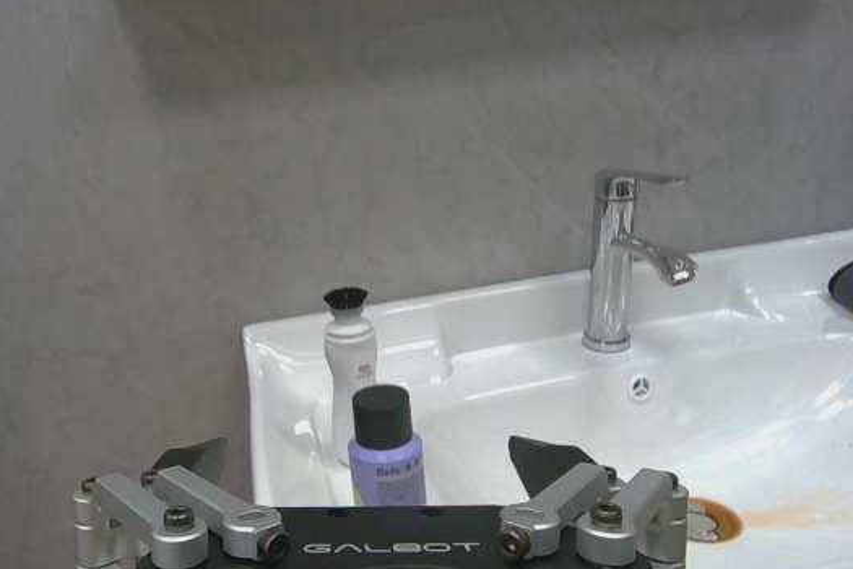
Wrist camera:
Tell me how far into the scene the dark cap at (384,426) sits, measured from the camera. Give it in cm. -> 36.4cm
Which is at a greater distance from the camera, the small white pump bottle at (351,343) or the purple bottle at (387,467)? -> the small white pump bottle
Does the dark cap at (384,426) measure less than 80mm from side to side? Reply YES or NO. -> YES
